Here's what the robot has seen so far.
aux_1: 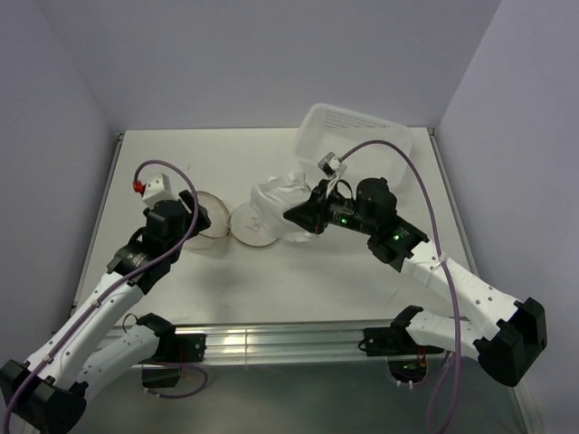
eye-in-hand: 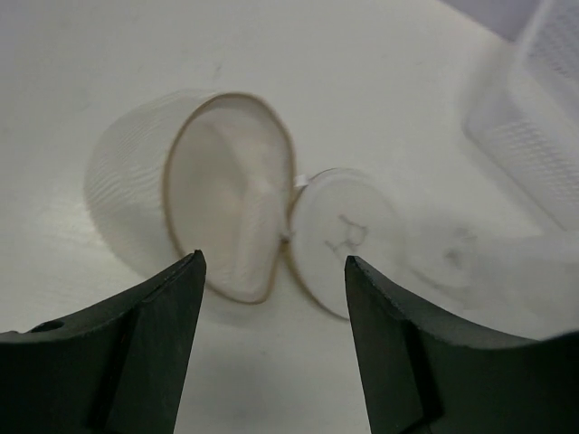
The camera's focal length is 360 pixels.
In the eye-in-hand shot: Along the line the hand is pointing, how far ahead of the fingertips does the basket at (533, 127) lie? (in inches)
Approx. 9.8 inches.
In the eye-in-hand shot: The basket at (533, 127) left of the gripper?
No.
